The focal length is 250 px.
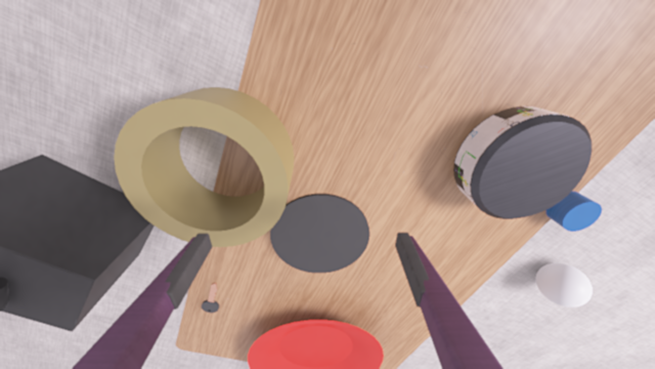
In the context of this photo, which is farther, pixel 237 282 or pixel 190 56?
pixel 237 282

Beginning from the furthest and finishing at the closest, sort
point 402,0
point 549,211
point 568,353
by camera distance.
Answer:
point 568,353 → point 549,211 → point 402,0

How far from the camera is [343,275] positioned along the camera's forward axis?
27.2 cm

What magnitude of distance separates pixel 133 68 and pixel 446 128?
0.232 m

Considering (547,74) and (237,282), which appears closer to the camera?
(547,74)

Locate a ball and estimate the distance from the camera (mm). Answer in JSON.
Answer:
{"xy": [564, 285], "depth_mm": 244}

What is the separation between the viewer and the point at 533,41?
0.170m

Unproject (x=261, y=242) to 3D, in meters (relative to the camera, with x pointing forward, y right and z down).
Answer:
(0.246, -0.066, 0.057)

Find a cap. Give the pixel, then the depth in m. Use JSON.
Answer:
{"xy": [575, 212], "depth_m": 0.217}

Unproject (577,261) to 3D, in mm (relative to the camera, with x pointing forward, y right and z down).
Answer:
(276, 279, 86)

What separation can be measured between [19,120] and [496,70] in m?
0.351

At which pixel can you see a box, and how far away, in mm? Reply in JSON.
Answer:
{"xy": [62, 240], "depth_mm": 162}

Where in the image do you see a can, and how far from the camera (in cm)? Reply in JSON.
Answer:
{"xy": [522, 161], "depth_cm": 17.4}

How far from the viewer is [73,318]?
0.173 metres

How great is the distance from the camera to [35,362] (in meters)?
0.333

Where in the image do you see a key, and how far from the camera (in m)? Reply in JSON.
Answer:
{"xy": [211, 301], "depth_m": 0.281}

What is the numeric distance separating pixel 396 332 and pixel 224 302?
0.222 meters

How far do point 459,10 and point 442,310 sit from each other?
17.8 cm

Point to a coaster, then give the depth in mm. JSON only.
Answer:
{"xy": [320, 233], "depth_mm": 238}

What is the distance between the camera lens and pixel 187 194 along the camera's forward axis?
19.5 centimetres

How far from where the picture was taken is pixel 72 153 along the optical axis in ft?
0.646

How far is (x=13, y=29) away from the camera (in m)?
0.157

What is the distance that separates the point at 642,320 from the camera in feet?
1.096
